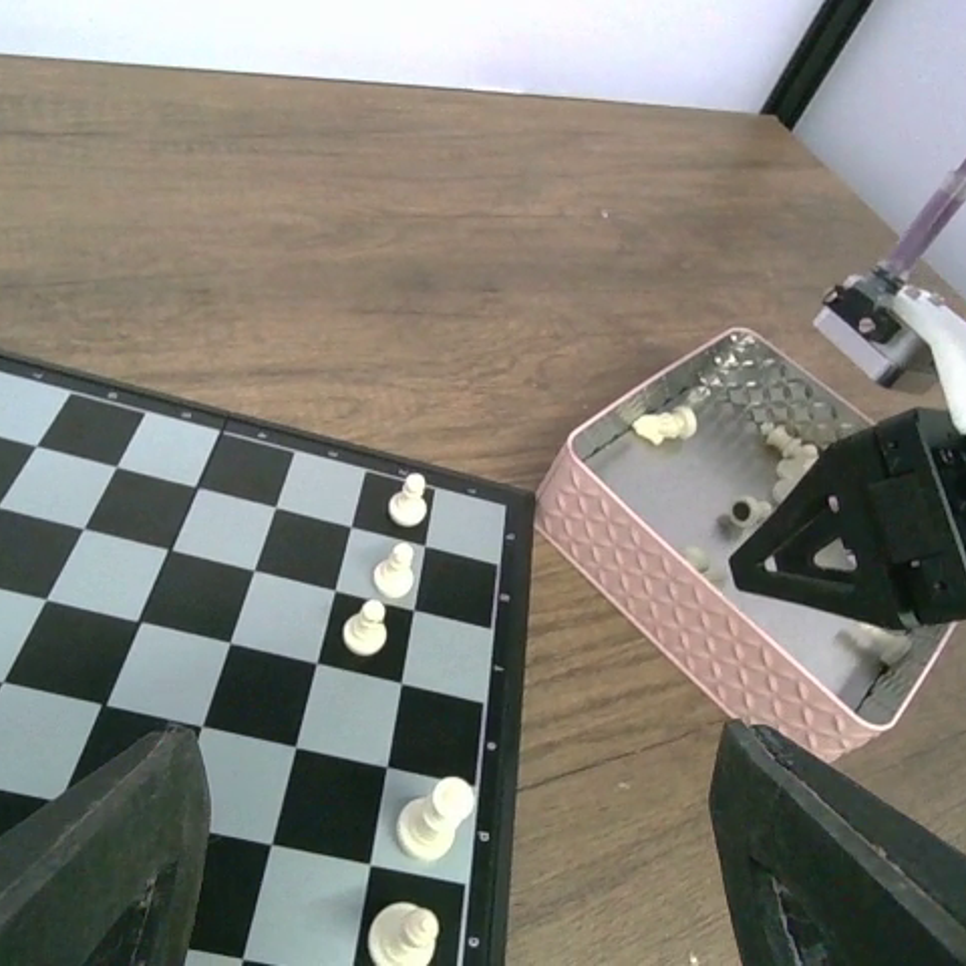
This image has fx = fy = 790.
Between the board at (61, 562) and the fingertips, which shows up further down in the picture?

the fingertips

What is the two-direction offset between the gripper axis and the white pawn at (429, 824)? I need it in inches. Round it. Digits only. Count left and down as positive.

[0, 5]

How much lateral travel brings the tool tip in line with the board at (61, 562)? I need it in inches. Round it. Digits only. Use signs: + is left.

6

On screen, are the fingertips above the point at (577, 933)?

yes

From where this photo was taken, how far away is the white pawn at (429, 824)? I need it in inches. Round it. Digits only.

9

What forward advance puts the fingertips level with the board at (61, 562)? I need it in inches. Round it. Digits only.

7

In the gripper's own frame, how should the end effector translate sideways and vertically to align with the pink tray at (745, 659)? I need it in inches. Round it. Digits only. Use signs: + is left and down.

[-5, 5]

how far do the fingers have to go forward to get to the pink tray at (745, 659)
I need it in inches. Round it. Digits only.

7

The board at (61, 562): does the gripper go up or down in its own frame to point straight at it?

down

